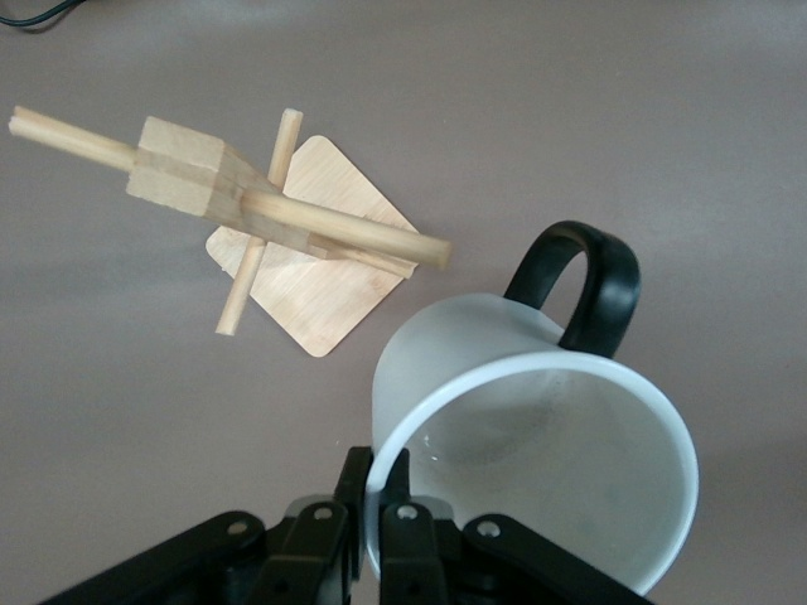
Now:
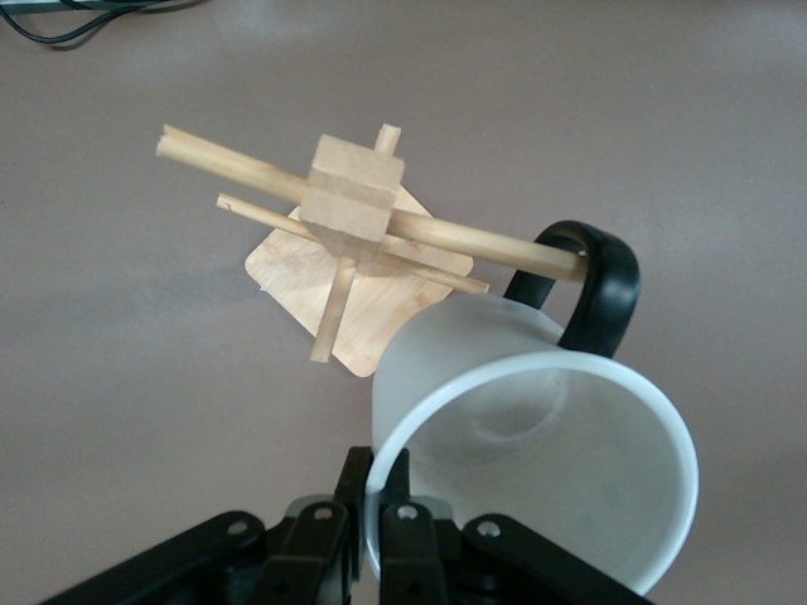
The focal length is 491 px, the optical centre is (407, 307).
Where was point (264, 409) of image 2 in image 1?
[223, 384]
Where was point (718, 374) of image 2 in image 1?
[675, 367]
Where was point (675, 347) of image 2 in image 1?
[632, 338]
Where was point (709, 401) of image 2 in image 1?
[665, 393]
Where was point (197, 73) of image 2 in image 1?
[163, 57]
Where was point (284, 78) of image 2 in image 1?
[247, 63]
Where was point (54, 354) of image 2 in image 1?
[27, 326]
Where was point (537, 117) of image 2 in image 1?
[499, 104]
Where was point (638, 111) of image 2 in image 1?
[604, 99]
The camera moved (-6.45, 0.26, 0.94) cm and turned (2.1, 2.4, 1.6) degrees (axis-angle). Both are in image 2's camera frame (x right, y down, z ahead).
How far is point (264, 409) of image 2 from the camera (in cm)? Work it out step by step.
Same point in image 1: (223, 384)
Lens distortion: small
Without the rotation = (223, 384) rotated by (-2.1, -2.4, -1.6) degrees = (200, 410)
Parallax in x = 200 − 264 = -64 px
Pixels from centre = 200 − 407 = -207 px
Depth = (focal length × move right − pixels from centre × move ahead) ÷ parallax = (491 × (-6.45) − (-207) × 0.94) ÷ (-64) = (-3166.95 − (-194.58)) ÷ (-64) = -2972.37 ÷ (-64) = 46.4 cm
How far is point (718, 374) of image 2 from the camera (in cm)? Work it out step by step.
Same point in image 1: (675, 367)
Lens distortion: small
Without the rotation = (675, 367) rotated by (-2.1, -2.4, -1.6) degrees = (652, 377)
Parallax in x = 652 − 718 = -66 px
Pixels from centre = 652 − 407 = 245 px
Depth = (focal length × move right − pixels from centre × move ahead) ÷ parallax = (491 × (-6.45) − 245 × 0.94) ÷ (-66) = (-3166.95 − 230.3) ÷ (-66) = -3397.25 ÷ (-66) = 51.5 cm
